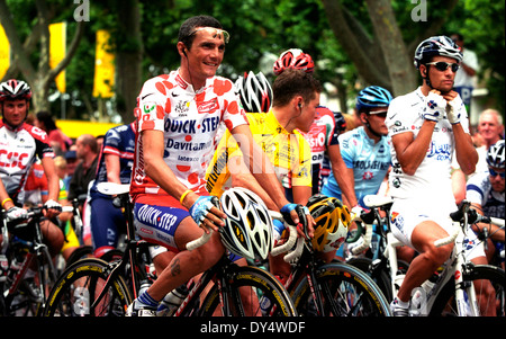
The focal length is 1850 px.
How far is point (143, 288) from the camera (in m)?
13.10
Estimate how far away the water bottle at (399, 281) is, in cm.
1359.4
